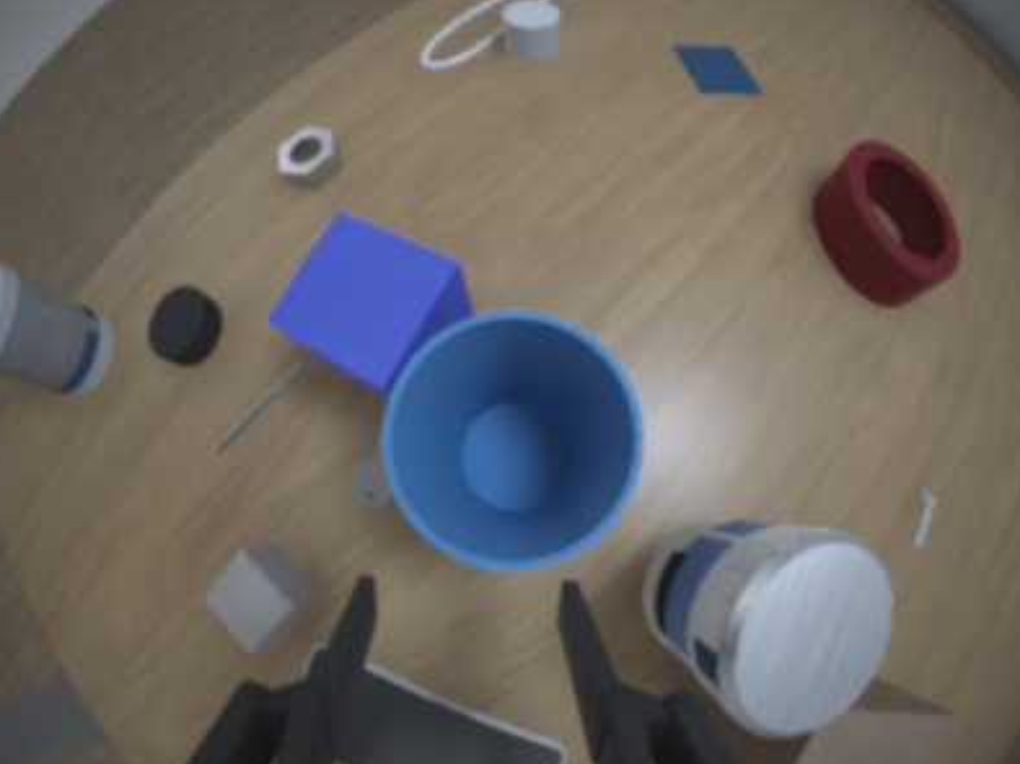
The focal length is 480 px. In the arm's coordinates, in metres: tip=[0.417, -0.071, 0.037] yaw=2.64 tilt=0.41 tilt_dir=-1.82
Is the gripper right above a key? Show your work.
Key: at (374, 480)
Spot straight below the gripper: (487, 563)
Offset right in the image ≈ -0.059 m
Offset up in the image ≈ 0.042 m
Image right, in the arm's axes = (cos(yaw), sin(yaw)) = (cos(2.64), sin(2.64)) = (-0.877, 0.481)
Image up, in the arm's axes = (-sin(yaw), cos(yaw)) = (-0.481, -0.877)
Move = offset right * image right + offset up * image up = -0.059 * (-0.877, 0.481) + 0.042 * (-0.481, -0.877) = (0.032, -0.065) m
Goal = tip + move = (0.417, -0.071) + (0.032, -0.065) = (0.449, -0.136) m
Length of the move = sqrt(0.032^2 + (-0.065)^2) = 0.072 m
Lined up (within 0.02 m)? 0.072 >= 0.02, so no
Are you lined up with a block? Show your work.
Block: at (262, 594)
Spot straight below the gripper: (487, 563)
Offset right in the image ≈ -0.104 m
Offset up in the image ≈ -0.018 m
Image right, in the arm's axes = (cos(yaw), sin(yaw)) = (cos(2.64), sin(2.64)) = (-0.877, 0.481)
Image up, in the arm's axes = (-sin(yaw), cos(yaw)) = (-0.481, -0.877)
Move = offset right * image right + offset up * image up = -0.104 * (-0.877, 0.481) + (-0.018) * (-0.481, -0.877) = (0.100, -0.034) m
Goal = tip + move = (0.417, -0.071) + (0.100, -0.034) = (0.517, -0.105) m
Length of the move = sqrt(0.100^2 + (-0.034)^2) = 0.106 m
Lined up (within 0.02 m)? 0.106 >= 0.02, so no
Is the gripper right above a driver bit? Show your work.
Driver bit: at (260, 407)
Spot straight below the gripper: (487, 563)
Offset right in the image ≈ -0.131 m
Offset up in the image ≈ 0.079 m
Image right, in the arm's axes = (cos(yaw), sin(yaw)) = (cos(2.64), sin(2.64)) = (-0.877, 0.481)
Image up, in the arm's axes = (-sin(yaw), cos(yaw)) = (-0.481, -0.877)
Move = offset right * image right + offset up * image up = -0.131 * (-0.877, 0.481) + 0.079 * (-0.481, -0.877) = (0.077, -0.132) m
Goal = tip + move = (0.417, -0.071) + (0.077, -0.132) = (0.494, -0.203) m
Length of the move = sqrt(0.077^2 + (-0.132)^2) = 0.153 m
Lined up (within 0.02 m)? 0.153 >= 0.02, so no
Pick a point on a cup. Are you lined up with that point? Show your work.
Cup: at (513, 441)
Spot straight below the gripper: (487, 563)
Offset right in the image ≈ 0.013 m
Offset up in the image ≈ 0.063 m
Image right, in the arm's axes = (cos(yaw), sin(yaw)) = (cos(2.64), sin(2.64)) = (-0.877, 0.481)
Image up, in the arm's axes = (-sin(yaw), cos(yaw)) = (-0.481, -0.877)
Move = offset right * image right + offset up * image up = 0.013 * (-0.877, 0.481) + 0.063 * (-0.481, -0.877) = (-0.042, -0.049) m
Goal = tip + move = (0.417, -0.071) + (-0.042, -0.049) = (0.375, -0.120) m
Length of the move = sqrt((-0.042)^2 + (-0.049)^2) = 0.065 m
Lined up (within 0.02 m)? 0.065 >= 0.02, so no
